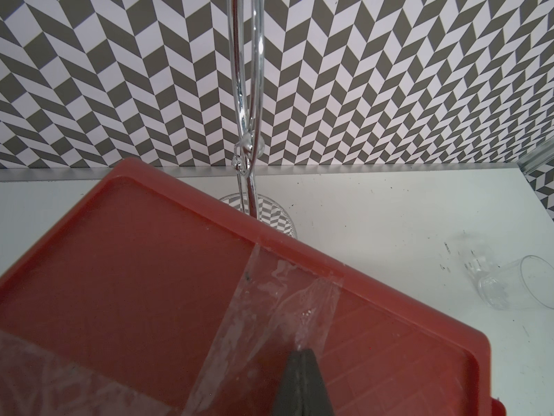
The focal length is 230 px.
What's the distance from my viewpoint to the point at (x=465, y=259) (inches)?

I'd estimate 16.9 inches.

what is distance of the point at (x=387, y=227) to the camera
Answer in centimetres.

Estimated at 42.8 centimetres.

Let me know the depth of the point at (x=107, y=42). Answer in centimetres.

Estimated at 25.8 centimetres.

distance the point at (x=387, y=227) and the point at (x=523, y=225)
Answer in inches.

Somewhere around 13.0 inches.

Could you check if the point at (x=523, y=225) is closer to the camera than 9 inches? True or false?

false

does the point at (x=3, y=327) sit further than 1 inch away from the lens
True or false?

true

